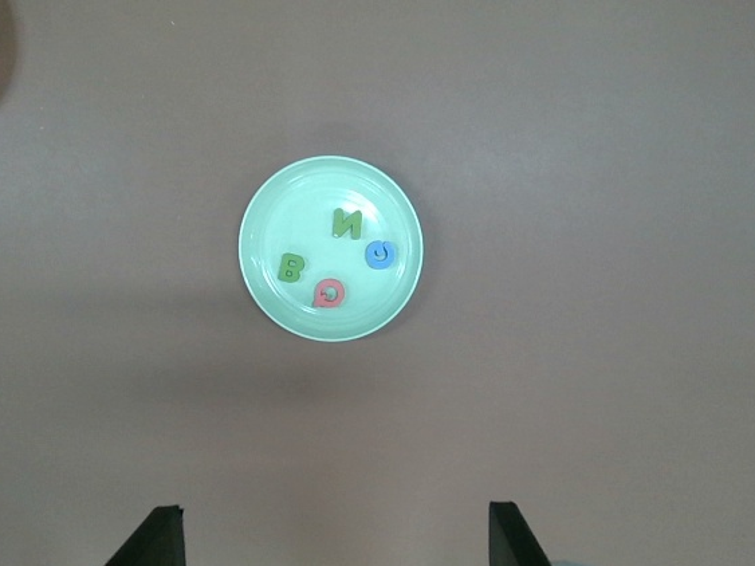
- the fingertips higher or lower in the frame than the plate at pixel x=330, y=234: Lower
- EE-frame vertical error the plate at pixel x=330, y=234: Up: 4 in
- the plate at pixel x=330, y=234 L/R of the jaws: Left
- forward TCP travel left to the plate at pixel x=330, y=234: 17 in
